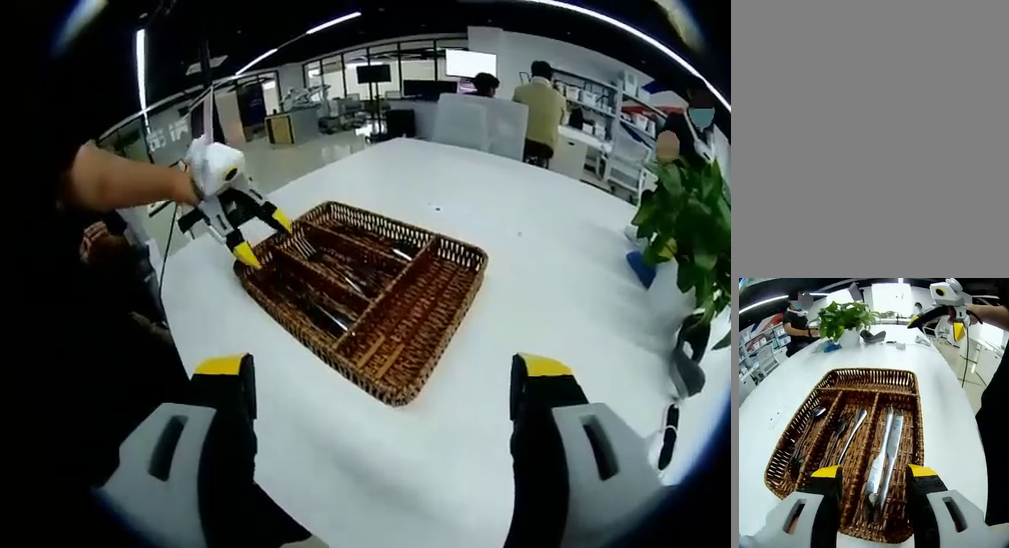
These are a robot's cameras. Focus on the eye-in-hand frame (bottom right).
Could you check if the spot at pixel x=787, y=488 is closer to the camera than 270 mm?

yes

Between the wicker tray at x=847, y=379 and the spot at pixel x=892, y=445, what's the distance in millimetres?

The actual distance between the wicker tray at x=847, y=379 and the spot at pixel x=892, y=445 is close to 243 mm.

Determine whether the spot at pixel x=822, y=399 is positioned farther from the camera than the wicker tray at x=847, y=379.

no

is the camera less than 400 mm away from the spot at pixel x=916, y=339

no

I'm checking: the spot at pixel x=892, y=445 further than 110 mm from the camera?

yes

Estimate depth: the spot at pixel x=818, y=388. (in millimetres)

The distance from the camera to the spot at pixel x=818, y=388 comes out to 272 mm.

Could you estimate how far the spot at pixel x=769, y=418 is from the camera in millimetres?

The spot at pixel x=769, y=418 sits 288 mm from the camera.

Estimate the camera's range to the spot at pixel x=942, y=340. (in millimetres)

From where the picture was taken, the spot at pixel x=942, y=340 is about 3449 mm away.

